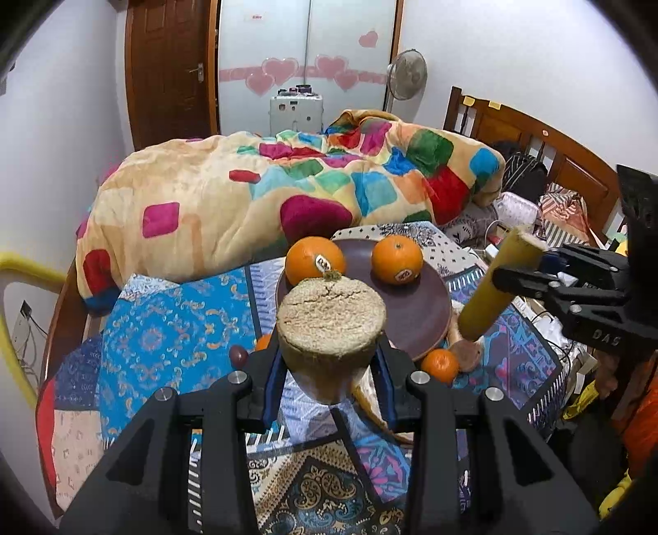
Q1. Work out which of point x=160, y=359 and point x=441, y=257 is closer to the camera.
Options: point x=160, y=359 | point x=441, y=257
A1. point x=160, y=359

Q2. please estimate depth for the plate seen at x=415, y=312
Options: 268mm | 528mm | 136mm
A2. 268mm

Q3. Of the two, point x=405, y=268 and point x=173, y=163, which is closest to the camera?
Options: point x=405, y=268 | point x=173, y=163
A3. point x=405, y=268

Q4. Quick one: depth of point x=225, y=316?
Options: 632mm | 983mm | 260mm | 406mm
A4. 260mm

